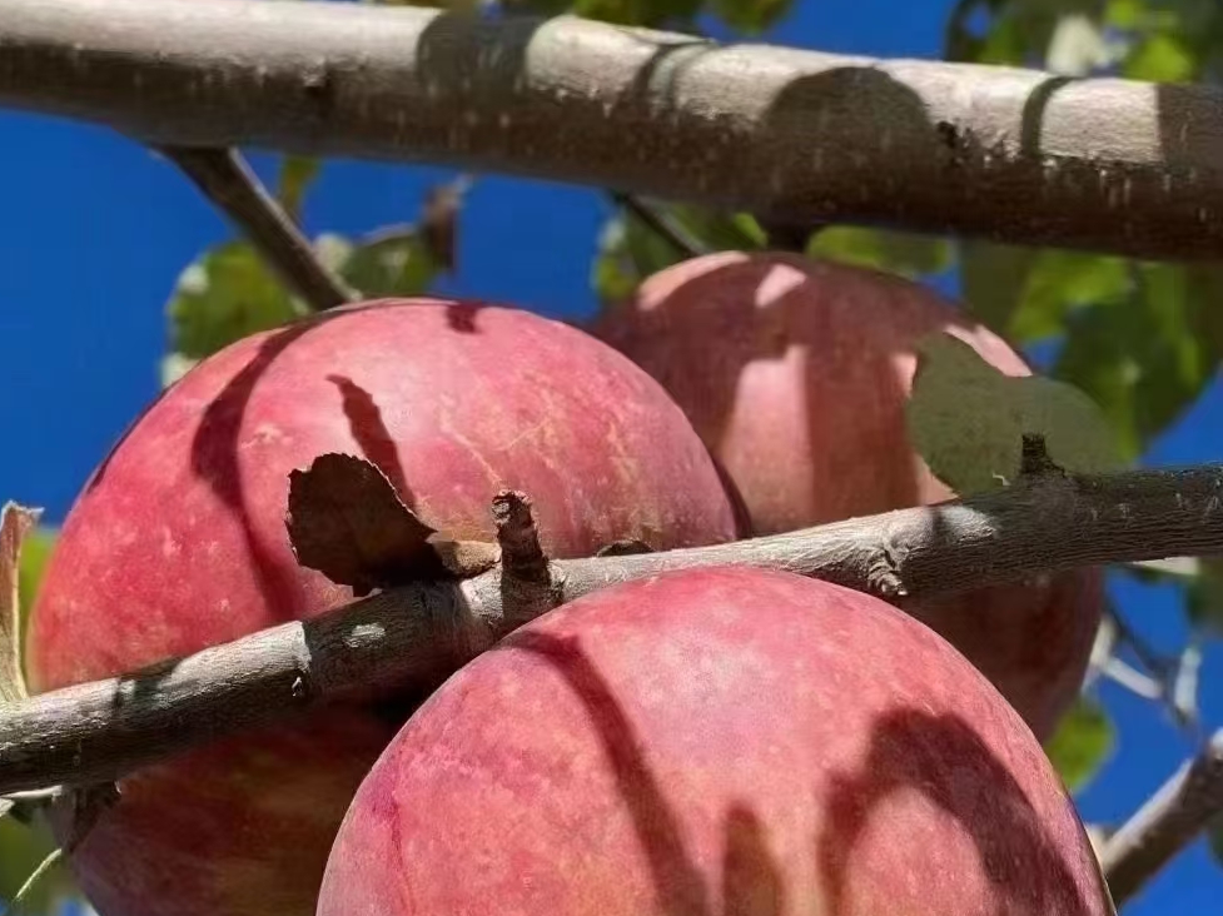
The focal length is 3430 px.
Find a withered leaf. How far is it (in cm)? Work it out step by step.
Pixel: (369, 529)
Endpoints: (291, 494), (483, 573)
Apparent span = √((483 − 291)² + (573 − 494)²) = 208 px
True span ≈ 1.9 cm
Distance = focal length × true span ÷ apparent span = 3430 × 1.9 ÷ 208 = 31.3 cm
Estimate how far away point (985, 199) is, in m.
0.379
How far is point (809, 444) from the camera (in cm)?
39.5
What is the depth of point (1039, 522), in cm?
31.4
